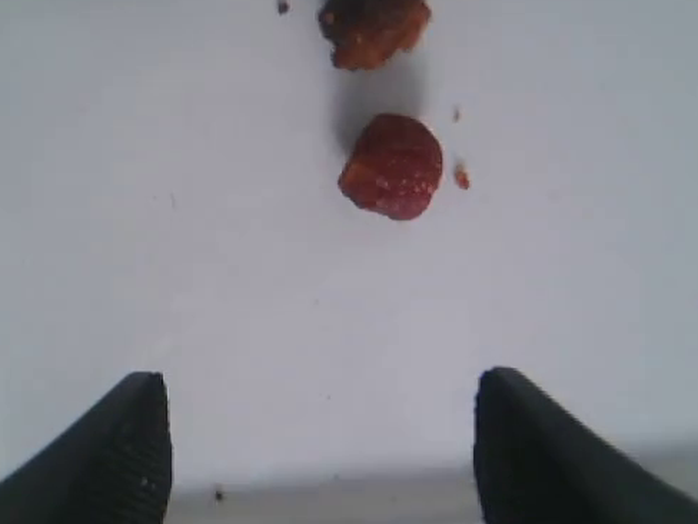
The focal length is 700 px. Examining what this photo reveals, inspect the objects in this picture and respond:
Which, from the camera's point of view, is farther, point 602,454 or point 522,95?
point 522,95

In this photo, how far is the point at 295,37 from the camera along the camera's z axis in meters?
0.186

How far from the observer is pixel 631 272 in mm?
218

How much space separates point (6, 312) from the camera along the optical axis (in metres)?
0.192

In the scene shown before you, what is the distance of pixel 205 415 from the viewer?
0.206m

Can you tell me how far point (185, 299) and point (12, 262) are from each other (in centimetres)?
4.7

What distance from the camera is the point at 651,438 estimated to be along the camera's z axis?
231 millimetres

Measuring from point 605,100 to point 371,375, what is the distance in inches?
4.11

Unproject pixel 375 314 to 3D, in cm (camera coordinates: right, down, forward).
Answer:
(0.8, 1.5, 20.8)

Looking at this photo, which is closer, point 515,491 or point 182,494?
point 515,491

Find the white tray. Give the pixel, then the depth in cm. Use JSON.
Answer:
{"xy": [76, 195], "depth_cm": 18.7}

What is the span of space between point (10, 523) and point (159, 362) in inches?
5.05

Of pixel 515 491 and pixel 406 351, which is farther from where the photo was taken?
pixel 406 351

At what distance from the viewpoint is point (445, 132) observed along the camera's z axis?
0.653ft

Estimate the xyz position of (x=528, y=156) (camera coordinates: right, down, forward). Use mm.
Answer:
(52, -30, 205)

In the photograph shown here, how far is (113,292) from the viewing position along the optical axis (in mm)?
194

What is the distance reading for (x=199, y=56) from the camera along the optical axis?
184 millimetres

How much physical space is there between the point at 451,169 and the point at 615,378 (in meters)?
0.085
